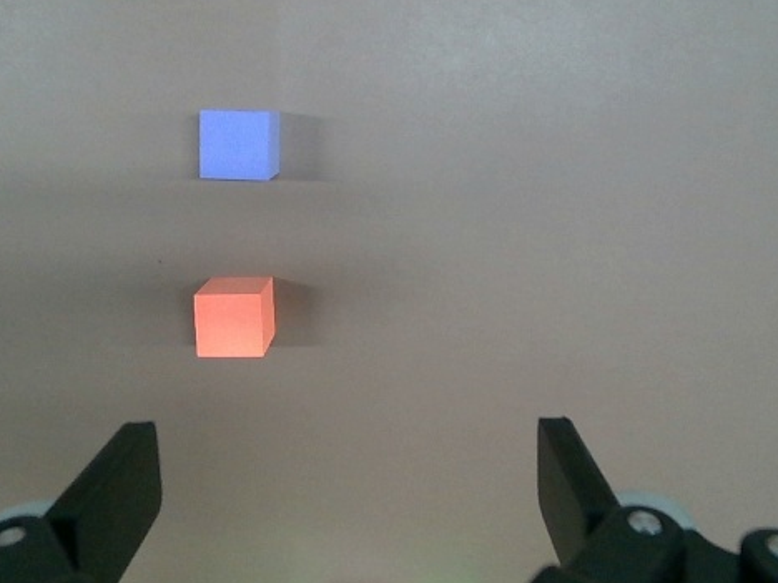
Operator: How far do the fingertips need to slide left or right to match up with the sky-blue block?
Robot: 118 mm left.
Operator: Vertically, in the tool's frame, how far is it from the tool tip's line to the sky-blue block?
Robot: 63 mm up.
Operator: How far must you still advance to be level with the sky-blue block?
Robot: 405 mm.
